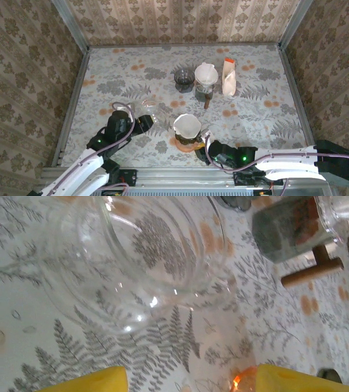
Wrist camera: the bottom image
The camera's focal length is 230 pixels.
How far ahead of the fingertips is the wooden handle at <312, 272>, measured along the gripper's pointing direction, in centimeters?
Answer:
22.3 cm.
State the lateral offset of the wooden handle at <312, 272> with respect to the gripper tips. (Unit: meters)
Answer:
Right by 0.171 m.
